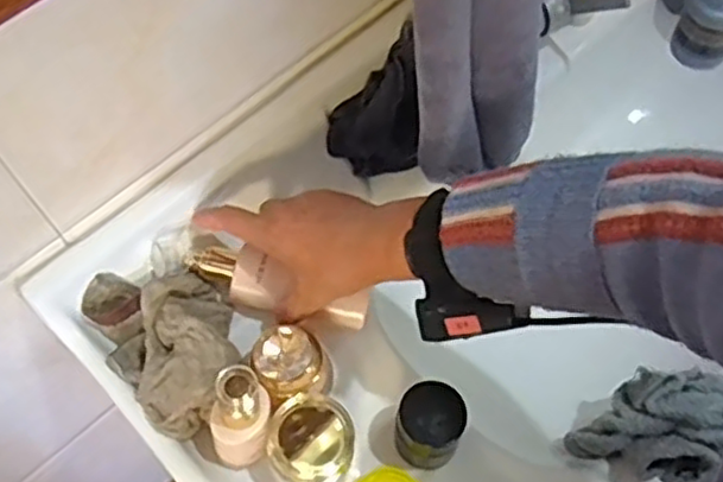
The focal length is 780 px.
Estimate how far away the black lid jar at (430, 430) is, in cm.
57.4
